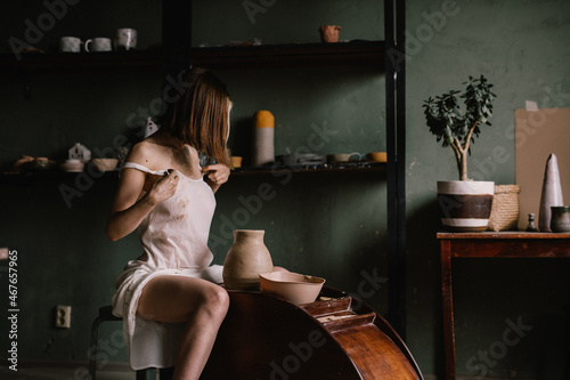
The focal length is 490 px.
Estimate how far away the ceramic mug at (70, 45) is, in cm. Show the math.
Edge pixels: (59, 43), (81, 43)
Actual size ≈ 12.8 cm
Size in pixels = 81 - 59 = 22 px
Depth = focal length × actual size / size in pixels = 490 × 12.8 / 22 = 285.1 cm
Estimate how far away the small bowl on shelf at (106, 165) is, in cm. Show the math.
Edge pixels: (90, 162), (118, 162)
Actual size ≈ 15.6 cm
Size in pixels = 118 - 90 = 28 px
Depth = focal length × actual size / size in pixels = 490 × 15.6 / 28 = 273.0 cm
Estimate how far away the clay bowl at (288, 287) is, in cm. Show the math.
Edge pixels: (259, 281), (320, 292)
Actual size ≈ 20.5 cm
Size in pixels = √((320 - 259)² + (292 - 281)²) = 62 px
Depth = focal length × actual size / size in pixels = 490 × 20.5 / 62 = 162.0 cm
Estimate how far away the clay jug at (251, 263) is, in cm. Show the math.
Edge pixels: (248, 229), (248, 291)
Actual size ≈ 22.1 cm
Size in pixels = 291 - 229 = 62 px
Depth = focal length × actual size / size in pixels = 490 × 22.1 / 62 = 174.7 cm
